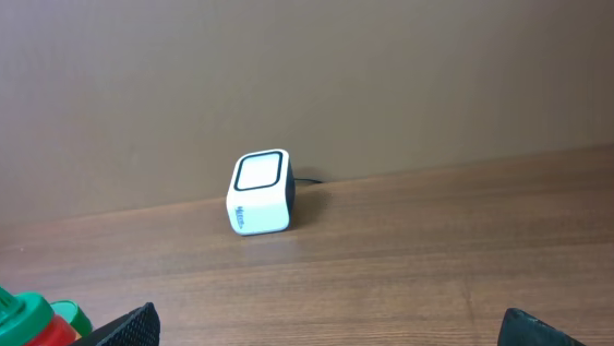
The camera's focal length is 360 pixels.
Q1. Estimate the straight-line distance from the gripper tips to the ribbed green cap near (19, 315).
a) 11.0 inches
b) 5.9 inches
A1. a

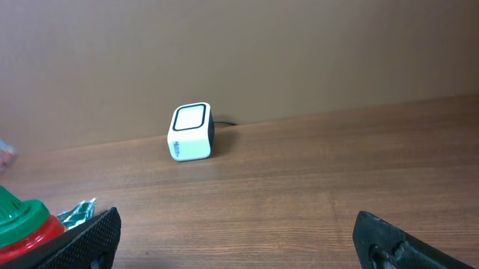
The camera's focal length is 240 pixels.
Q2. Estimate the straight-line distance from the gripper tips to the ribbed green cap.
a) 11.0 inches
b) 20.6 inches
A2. a

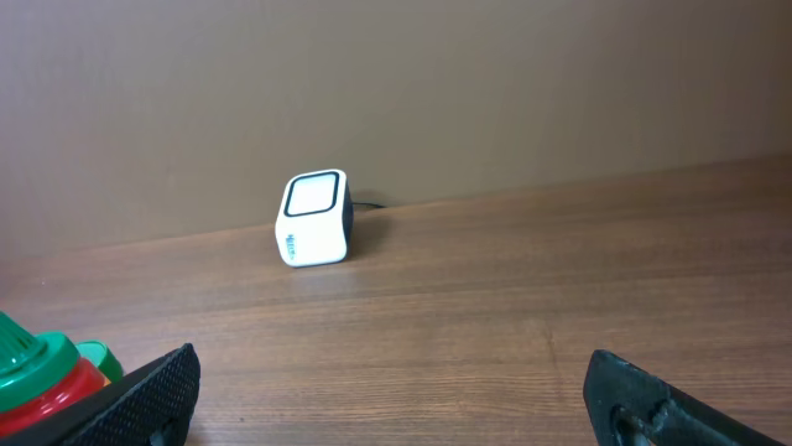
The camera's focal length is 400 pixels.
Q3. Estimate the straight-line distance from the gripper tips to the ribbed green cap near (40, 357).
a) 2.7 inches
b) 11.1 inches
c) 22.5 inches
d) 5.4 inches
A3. b

